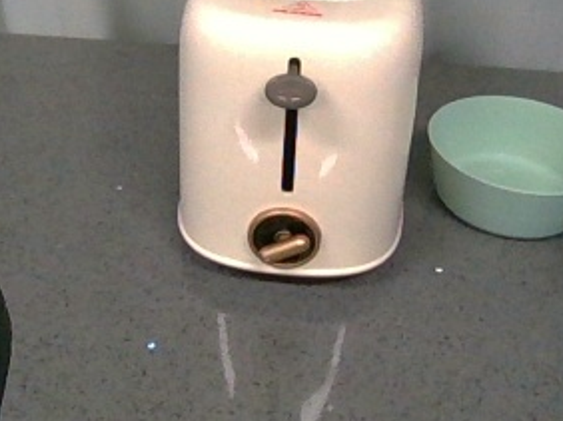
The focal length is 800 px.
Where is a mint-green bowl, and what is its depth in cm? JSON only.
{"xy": [522, 166], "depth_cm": 57.2}
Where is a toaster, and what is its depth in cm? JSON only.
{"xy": [296, 78], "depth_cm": 36.9}
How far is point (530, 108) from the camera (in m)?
0.574
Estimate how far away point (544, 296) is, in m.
0.457
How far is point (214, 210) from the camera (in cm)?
43.4
